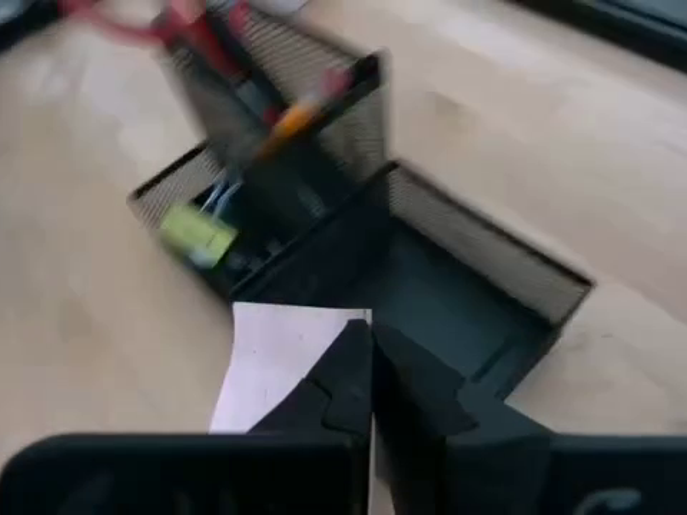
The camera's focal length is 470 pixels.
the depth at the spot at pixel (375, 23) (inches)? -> Estimated at 14.4 inches.
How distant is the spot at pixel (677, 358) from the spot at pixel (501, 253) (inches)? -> 3.4 inches
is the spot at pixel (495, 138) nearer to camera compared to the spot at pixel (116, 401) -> No
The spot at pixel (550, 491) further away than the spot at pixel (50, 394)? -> No
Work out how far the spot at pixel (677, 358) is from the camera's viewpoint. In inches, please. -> The depth is 8.1 inches.
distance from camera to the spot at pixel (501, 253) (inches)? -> The spot at pixel (501, 253) sits about 9.0 inches away.
